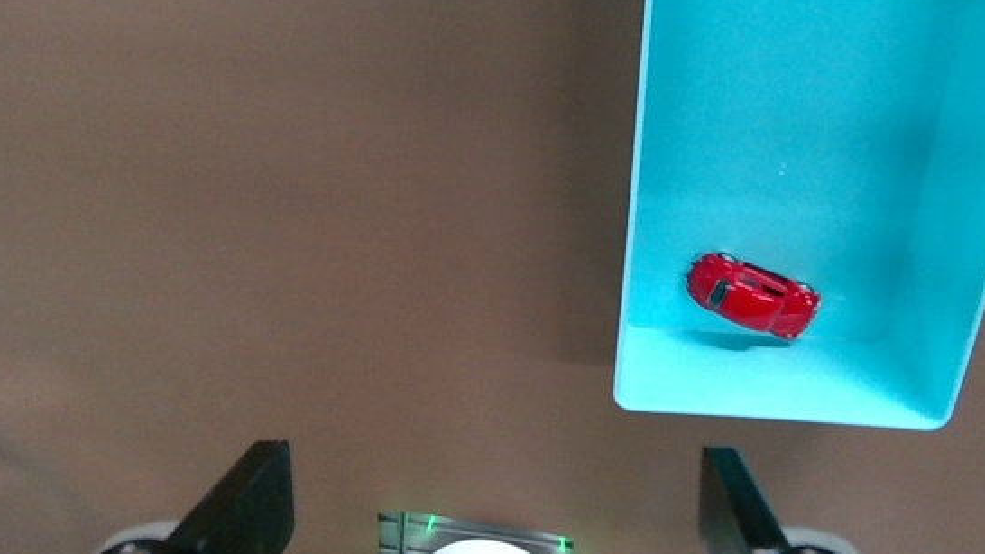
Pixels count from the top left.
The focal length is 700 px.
<question>How far up or down in the gripper frame must the TCP shift to be aligned with the box near x=812, y=98?
A: down 9.9 cm
B: up 9.9 cm</question>
<answer>B</answer>
<question>What's the spacing between the jaw tips and the toy near x=753, y=296?
A: 63.7 cm
B: 108.2 cm
C: 37.5 cm</question>
<answer>C</answer>
<question>Left or right: which way must the jaws travel to line up with the box near x=812, y=98?
A: left
B: right</question>
<answer>B</answer>
<question>The box near x=812, y=98 is how far from the camera?
A: 13.5 cm
B: 25.6 cm
C: 48.6 cm</question>
<answer>C</answer>
